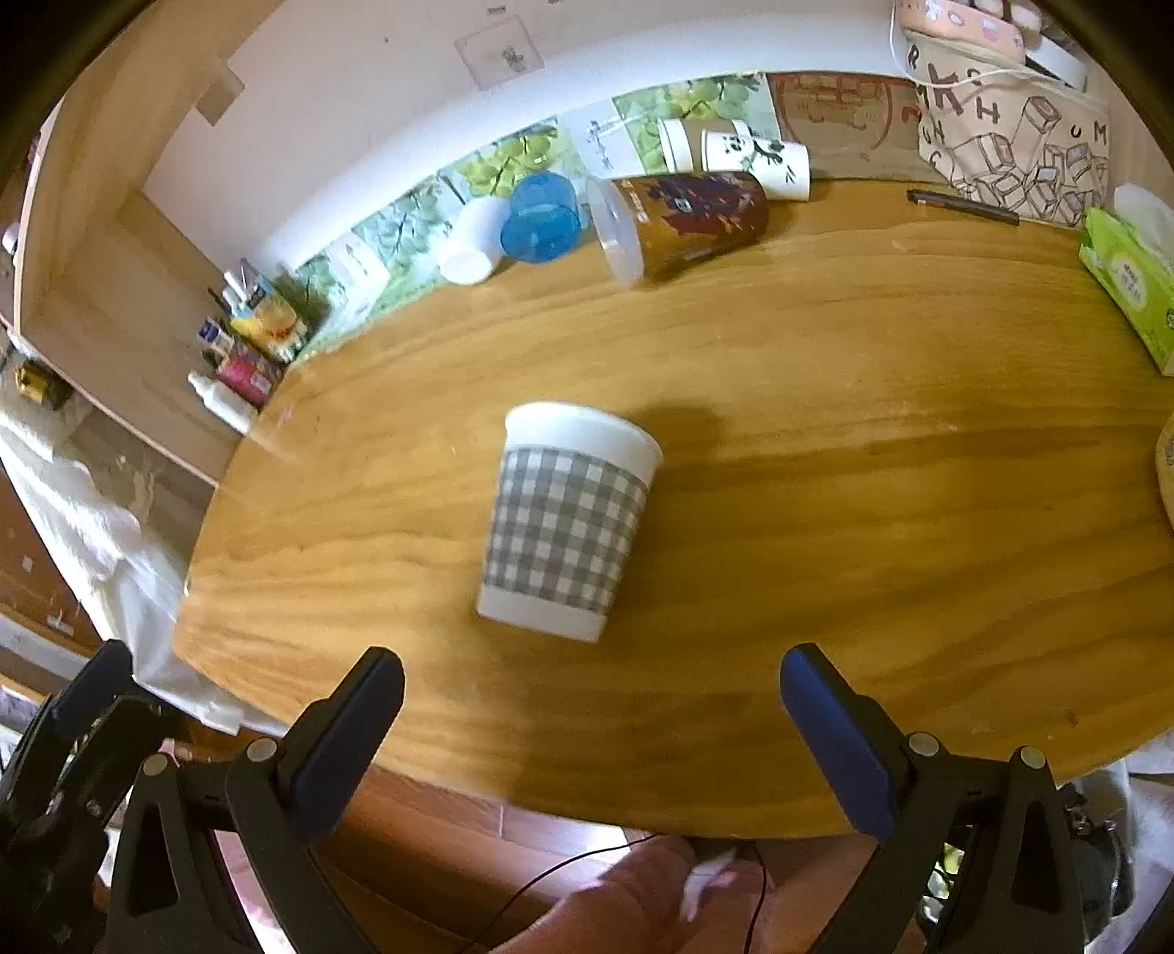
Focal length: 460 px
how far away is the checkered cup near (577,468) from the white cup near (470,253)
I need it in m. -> about 0.313 m
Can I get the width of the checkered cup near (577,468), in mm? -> about 57 mm
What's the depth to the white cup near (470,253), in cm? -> about 35.5 cm
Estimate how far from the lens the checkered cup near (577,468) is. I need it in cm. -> about 16.7 cm
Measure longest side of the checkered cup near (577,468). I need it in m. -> about 0.085 m
